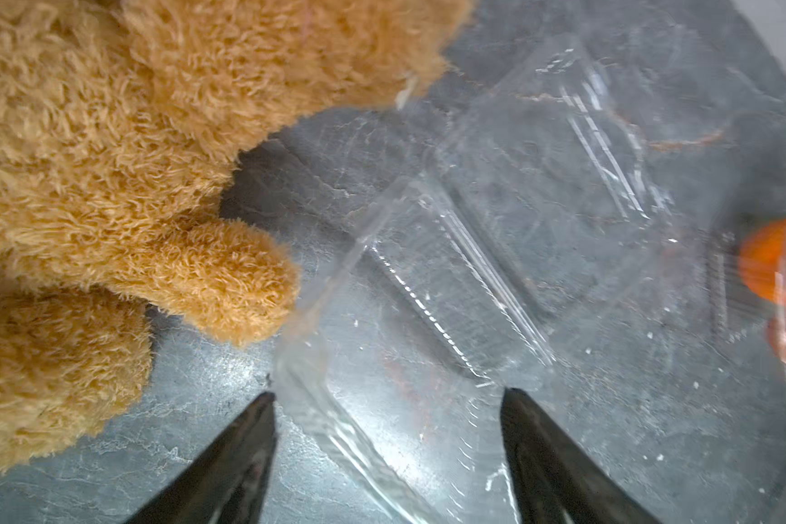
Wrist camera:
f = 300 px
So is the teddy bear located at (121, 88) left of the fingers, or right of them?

left

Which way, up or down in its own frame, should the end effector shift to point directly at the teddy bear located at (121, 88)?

up

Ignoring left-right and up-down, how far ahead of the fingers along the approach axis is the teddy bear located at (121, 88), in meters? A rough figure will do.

0.05 meters

